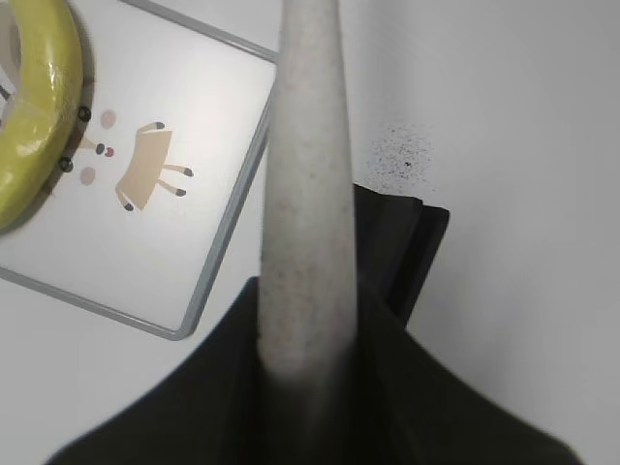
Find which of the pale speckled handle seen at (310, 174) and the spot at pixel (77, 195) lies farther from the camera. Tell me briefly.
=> The spot at pixel (77, 195).
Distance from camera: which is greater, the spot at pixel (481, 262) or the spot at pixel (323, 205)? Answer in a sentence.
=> That's the spot at pixel (481, 262).
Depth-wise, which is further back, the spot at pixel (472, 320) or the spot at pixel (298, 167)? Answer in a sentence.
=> The spot at pixel (472, 320), it's more distant.
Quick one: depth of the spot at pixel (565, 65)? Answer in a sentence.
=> The spot at pixel (565, 65) sits about 34.4 centimeters away.
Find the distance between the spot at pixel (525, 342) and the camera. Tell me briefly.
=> About 36.3 centimeters.
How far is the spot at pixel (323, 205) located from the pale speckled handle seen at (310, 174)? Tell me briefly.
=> ~0.6 centimeters
